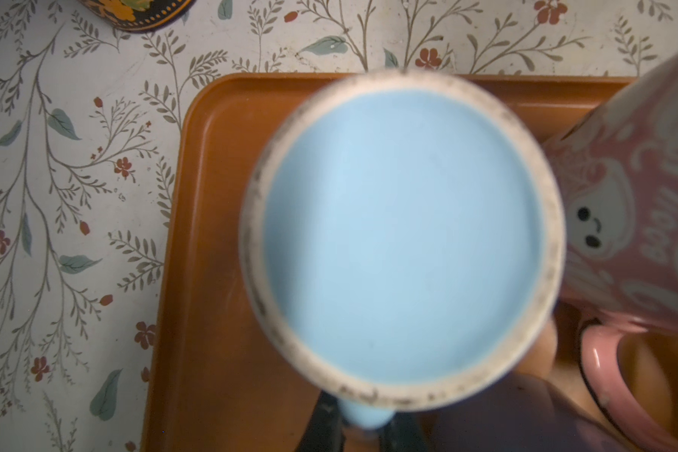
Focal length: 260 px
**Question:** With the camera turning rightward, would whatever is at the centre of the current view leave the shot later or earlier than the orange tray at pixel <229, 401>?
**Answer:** Later.

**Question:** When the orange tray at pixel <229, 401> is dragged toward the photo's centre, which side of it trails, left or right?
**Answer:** Left.

